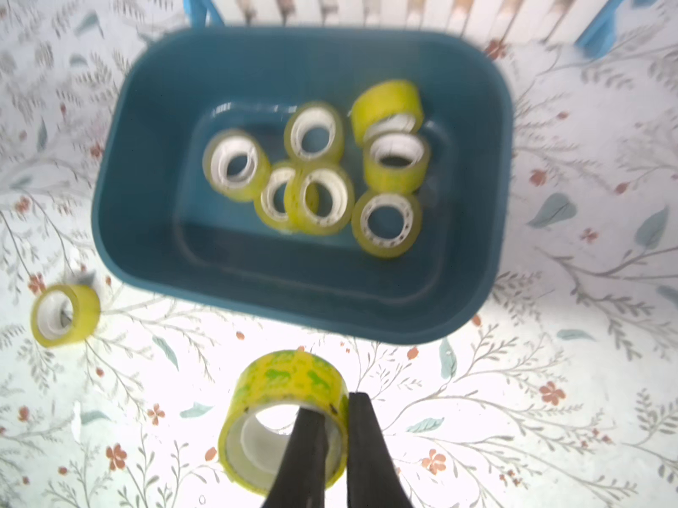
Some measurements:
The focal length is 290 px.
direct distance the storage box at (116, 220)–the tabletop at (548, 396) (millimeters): 310
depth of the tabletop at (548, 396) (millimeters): 194
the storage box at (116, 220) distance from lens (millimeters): 189
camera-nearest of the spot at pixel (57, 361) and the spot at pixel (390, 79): spot at pixel (390, 79)
